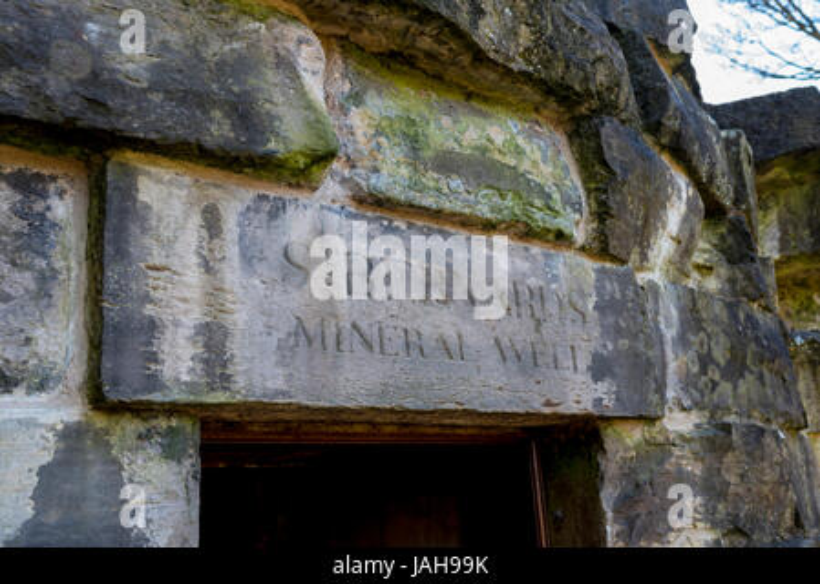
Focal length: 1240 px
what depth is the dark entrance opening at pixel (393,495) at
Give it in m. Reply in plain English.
The distance from the camera to the dark entrance opening at pixel (393,495) is 2.63 metres.
